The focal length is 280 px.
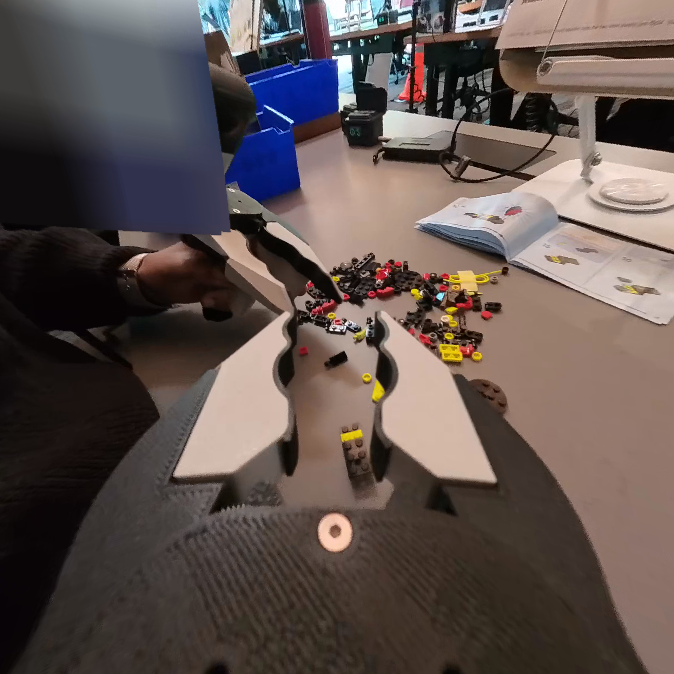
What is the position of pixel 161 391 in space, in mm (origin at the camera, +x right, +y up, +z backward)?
(-170, -53, -274)

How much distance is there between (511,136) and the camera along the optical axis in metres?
0.542

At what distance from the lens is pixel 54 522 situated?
0.164 meters

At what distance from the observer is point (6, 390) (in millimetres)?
199

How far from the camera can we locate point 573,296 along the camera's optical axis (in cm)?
26.9

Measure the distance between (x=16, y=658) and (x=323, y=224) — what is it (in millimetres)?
466

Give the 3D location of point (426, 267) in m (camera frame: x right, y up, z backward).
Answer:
(0.105, 0.082, -0.332)

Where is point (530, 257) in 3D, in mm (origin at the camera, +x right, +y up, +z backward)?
(211, 87, -309)

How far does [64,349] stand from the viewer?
27.6 centimetres

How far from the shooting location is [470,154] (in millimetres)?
518

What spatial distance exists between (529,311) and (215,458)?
295mm

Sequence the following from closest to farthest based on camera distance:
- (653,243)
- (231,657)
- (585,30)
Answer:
(231,657) < (585,30) < (653,243)

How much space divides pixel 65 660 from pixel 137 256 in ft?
1.075

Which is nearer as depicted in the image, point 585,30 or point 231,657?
point 231,657

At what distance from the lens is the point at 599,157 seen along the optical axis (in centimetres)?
37.8

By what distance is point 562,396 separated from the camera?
0.210 metres

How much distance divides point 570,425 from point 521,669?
212mm

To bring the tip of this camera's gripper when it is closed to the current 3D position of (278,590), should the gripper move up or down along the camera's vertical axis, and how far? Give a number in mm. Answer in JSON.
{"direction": "down", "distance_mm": 53}

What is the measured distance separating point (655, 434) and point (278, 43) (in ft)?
15.828

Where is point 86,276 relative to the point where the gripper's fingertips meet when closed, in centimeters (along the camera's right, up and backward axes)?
(-25.7, 4.7, -13.8)

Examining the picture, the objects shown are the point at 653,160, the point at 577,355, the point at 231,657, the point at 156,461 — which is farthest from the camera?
the point at 653,160

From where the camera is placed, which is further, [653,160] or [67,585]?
[653,160]

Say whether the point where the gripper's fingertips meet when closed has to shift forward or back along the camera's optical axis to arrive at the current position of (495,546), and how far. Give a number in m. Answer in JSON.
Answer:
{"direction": "back", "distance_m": 0.104}

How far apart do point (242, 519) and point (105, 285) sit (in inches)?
13.44

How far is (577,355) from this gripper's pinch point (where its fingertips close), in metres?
0.211

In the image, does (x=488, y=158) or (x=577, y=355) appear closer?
(x=577, y=355)

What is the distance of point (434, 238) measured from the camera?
0.367 metres
